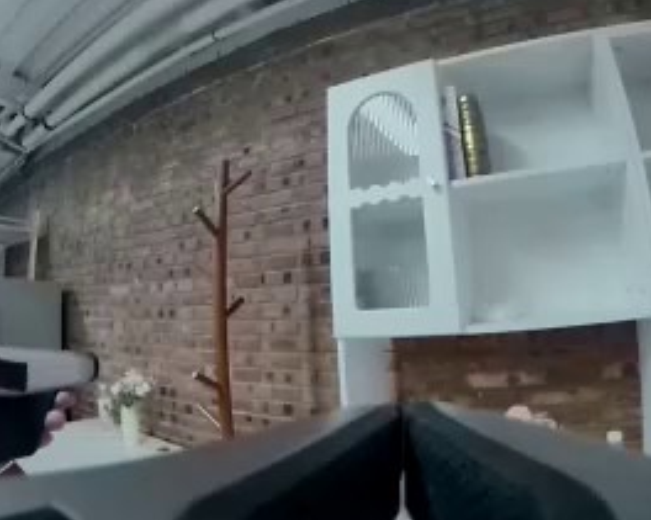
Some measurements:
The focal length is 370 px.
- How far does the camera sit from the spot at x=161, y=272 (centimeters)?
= 175
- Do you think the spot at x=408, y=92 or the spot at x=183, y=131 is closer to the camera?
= spot at x=408, y=92
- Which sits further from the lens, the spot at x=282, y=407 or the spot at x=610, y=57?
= spot at x=282, y=407
